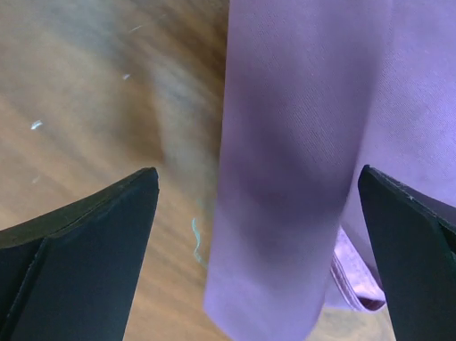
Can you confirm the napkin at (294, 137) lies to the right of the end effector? Yes.
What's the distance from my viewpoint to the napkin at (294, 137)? Approx. 0.135 m.
